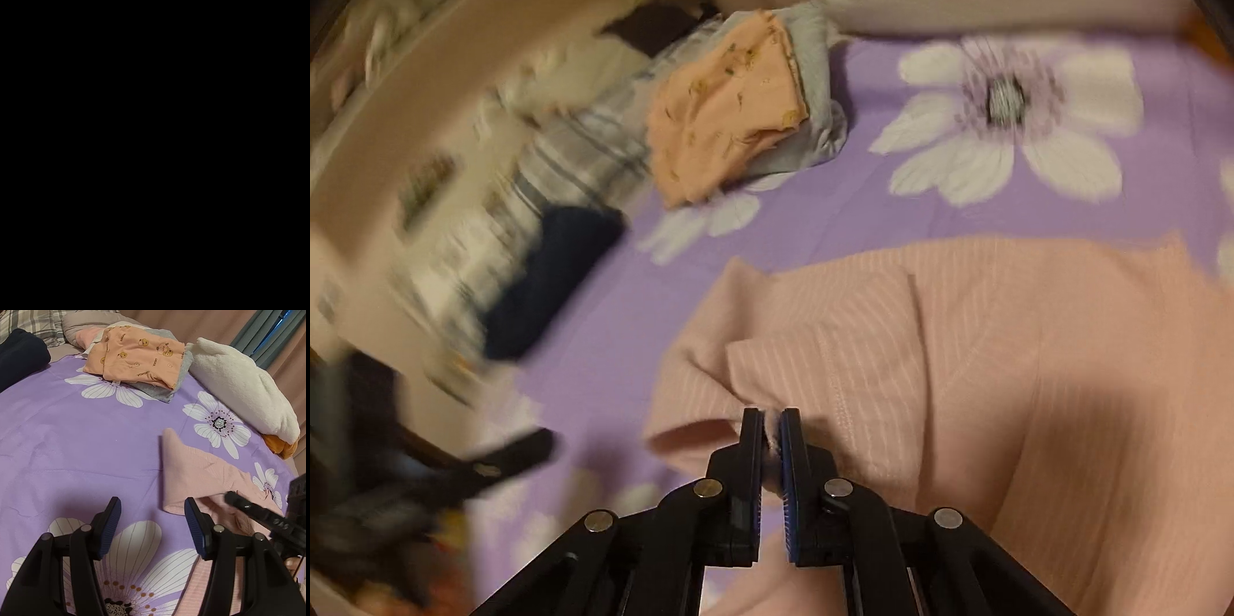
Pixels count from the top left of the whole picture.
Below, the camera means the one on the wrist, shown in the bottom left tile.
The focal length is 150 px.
camera-to-pink ribbed garment at column 196, row 463 distance: 25.0 cm
depth to the spot at column 120, row 485: 18.6 cm
distance from camera to the white plush pillow at column 243, row 387: 32.2 cm
the folded orange printed garment at column 140, row 357 range from camera: 29.9 cm
more remote of the spot at column 211, row 465 and the purple flowered bedsheet at column 59, row 439: the spot at column 211, row 465
the spot at column 138, row 522 z-depth: 16.8 cm
the spot at column 136, row 541/the spot at column 190, row 400 farther from lens: the spot at column 190, row 400
